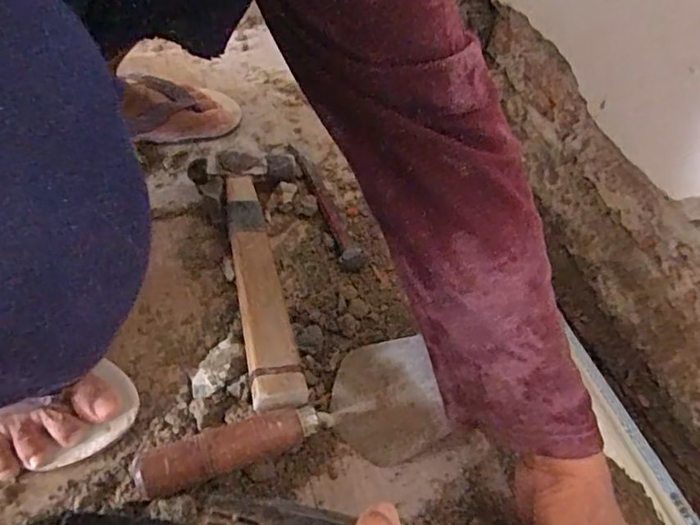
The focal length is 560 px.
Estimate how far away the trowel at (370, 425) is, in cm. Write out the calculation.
Endpoints: (133, 480), (437, 389)
Physical size: about 23.8 cm
Apparent size = sqrt((437 - 133)^2 + (480 - 389)^2) = 317 px
Depth = focal length * physical size / apparent size = 560 * 23.8 / 317 = 42.0 cm
